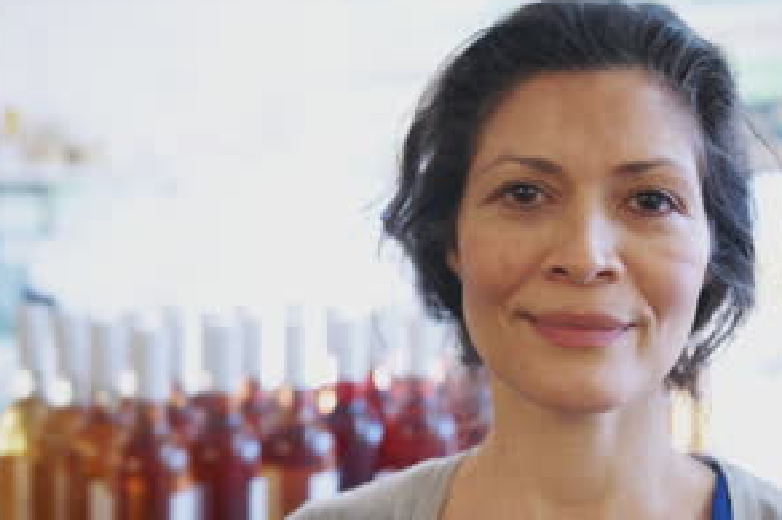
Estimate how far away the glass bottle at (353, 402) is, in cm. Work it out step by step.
Endpoints: (339, 317), (365, 482)
Real span ≈ 19.2 cm
Apparent span = √((365 - 339)² + (482 - 317)²) = 167 px
Focal length ≈ 1090 px
Distance = focal length × real span / apparent span = 1090 × 19.2 / 167 = 125.3 cm
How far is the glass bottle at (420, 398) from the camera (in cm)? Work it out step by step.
Endpoints: (422, 317), (384, 472)
Real span ≈ 18.6 cm
Apparent span = √((422 - 384)² + (472 - 317)²) = 160 px
Distance = focal length × real span / apparent span = 1090 × 18.6 / 160 = 126.7 cm
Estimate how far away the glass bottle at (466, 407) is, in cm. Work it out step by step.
Endpoints: (456, 365), (479, 443)
Real span ≈ 9.3 cm
Apparent span = √((479 - 456)² + (443 - 365)²) = 81 px
Distance = focal length × real span / apparent span = 1090 × 9.3 / 81 = 125.1 cm
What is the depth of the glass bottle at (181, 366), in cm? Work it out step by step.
Endpoints: (173, 306), (187, 443)
Real span ≈ 15.3 cm
Apparent span = √((187 - 173)² + (443 - 306)²) = 138 px
Distance = focal length × real span / apparent span = 1090 × 15.3 / 138 = 120.8 cm
